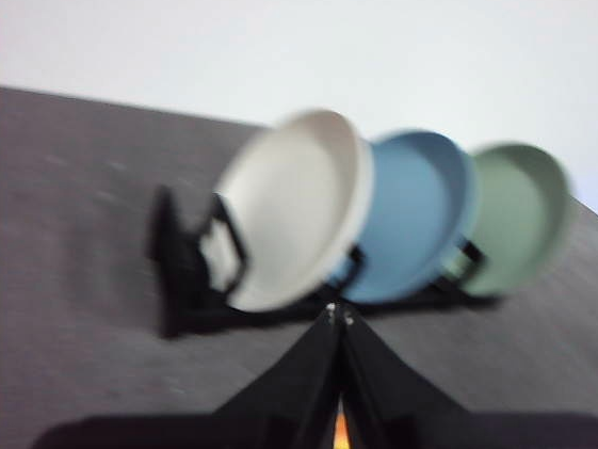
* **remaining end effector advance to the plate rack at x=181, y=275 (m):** 0.22
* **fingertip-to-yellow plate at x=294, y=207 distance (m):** 0.34
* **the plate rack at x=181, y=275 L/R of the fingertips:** left
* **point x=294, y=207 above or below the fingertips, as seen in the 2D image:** above
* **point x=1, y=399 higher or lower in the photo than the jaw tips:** lower
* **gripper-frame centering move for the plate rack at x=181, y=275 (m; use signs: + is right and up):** -0.12, -0.10
